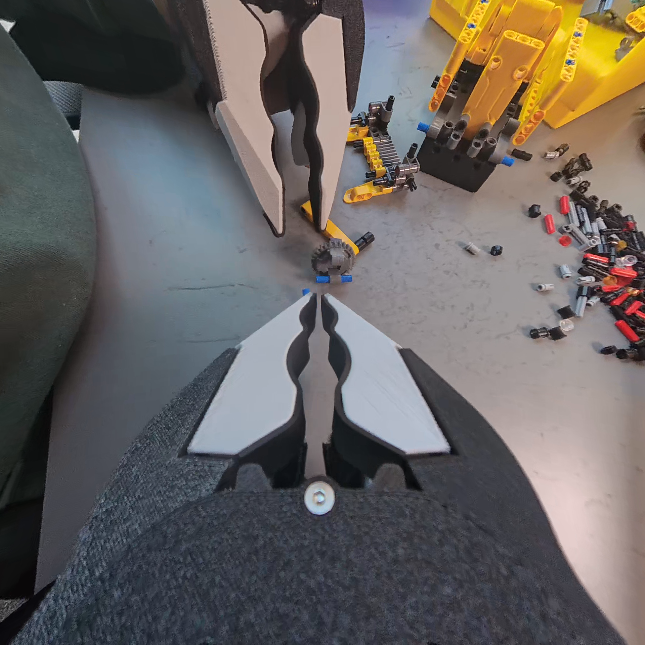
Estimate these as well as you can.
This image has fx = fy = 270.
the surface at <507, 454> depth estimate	2.5 inches
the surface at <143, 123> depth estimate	8.7 inches
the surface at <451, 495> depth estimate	2.2 inches
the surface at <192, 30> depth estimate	4.5 inches
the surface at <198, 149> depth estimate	8.5 inches
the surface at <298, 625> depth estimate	1.5 inches
